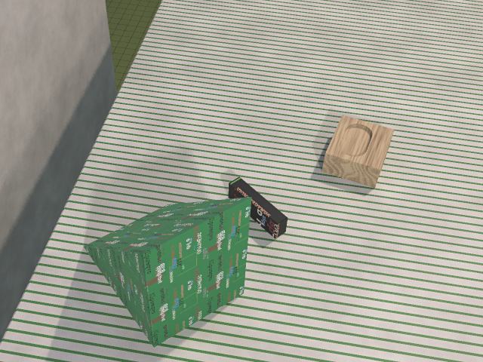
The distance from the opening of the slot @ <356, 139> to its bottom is 4 millimeters.
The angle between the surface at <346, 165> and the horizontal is 90 degrees.
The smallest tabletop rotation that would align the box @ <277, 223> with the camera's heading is 44 degrees.
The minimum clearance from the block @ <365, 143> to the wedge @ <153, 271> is 156 millimeters.
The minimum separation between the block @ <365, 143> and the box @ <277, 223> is 86 millimeters.
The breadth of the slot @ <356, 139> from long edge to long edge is 29 millimeters.
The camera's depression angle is 47 degrees.
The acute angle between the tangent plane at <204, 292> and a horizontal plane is 90 degrees.
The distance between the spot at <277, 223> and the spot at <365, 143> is 147 millimeters.
